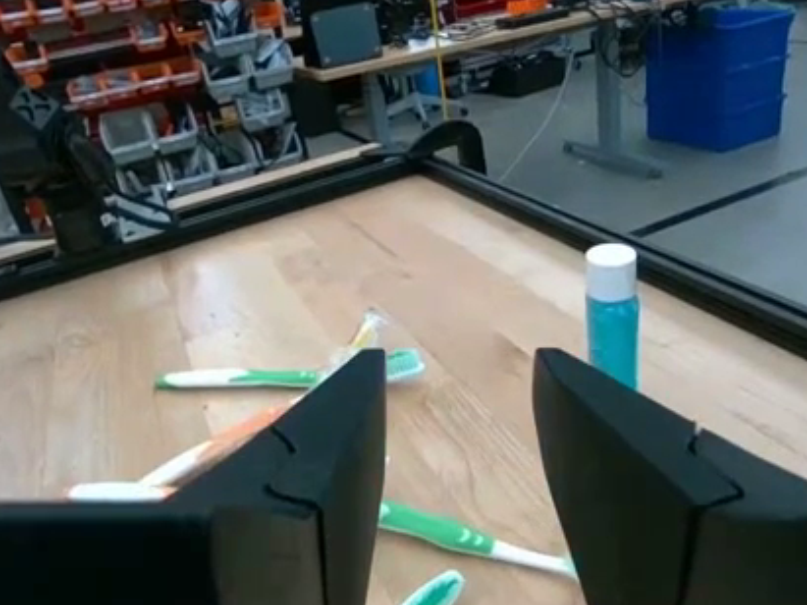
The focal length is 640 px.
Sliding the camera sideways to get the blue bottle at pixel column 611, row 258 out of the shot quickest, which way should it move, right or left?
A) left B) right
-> A) left
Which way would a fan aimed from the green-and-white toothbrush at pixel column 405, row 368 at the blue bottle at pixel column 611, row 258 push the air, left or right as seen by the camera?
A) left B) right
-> B) right
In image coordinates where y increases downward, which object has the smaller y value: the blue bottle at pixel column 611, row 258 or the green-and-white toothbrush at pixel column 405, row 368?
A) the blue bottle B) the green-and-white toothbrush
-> A) the blue bottle
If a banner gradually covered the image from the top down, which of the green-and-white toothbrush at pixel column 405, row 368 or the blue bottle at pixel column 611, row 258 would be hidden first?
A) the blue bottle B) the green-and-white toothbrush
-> A) the blue bottle
